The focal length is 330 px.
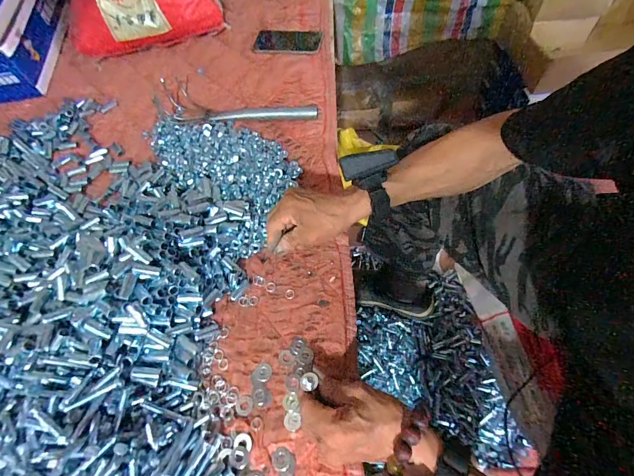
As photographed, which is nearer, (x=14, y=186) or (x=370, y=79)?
(x=14, y=186)

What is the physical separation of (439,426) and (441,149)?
62.5 centimetres

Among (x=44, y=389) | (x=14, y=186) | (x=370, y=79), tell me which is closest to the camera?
(x=44, y=389)

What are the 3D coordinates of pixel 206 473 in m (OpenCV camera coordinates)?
(-0.123, 0.263, 0.369)

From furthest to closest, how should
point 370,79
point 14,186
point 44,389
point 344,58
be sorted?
1. point 370,79
2. point 344,58
3. point 14,186
4. point 44,389

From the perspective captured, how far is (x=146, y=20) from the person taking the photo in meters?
0.680

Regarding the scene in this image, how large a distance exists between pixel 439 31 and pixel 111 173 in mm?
1007

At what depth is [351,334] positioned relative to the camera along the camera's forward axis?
1.485ft

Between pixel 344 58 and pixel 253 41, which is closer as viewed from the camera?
pixel 253 41

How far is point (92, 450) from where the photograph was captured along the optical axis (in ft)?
1.086

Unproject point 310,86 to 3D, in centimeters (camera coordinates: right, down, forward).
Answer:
(-1.4, -31.8, 69.3)

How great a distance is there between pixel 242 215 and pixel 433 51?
948 mm

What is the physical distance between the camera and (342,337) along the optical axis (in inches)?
17.48

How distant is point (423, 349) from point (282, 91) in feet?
2.218

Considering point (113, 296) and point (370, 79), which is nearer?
point (113, 296)

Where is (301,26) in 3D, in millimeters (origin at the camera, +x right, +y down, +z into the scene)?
(-36, -483, 758)

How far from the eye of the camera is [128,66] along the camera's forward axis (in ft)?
2.380

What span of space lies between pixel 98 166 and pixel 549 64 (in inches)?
48.95

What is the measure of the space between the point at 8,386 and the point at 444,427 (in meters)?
0.764

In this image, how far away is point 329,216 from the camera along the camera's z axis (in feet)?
1.360

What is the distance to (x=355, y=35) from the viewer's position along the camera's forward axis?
1003mm

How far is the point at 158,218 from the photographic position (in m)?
0.479

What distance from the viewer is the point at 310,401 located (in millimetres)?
355
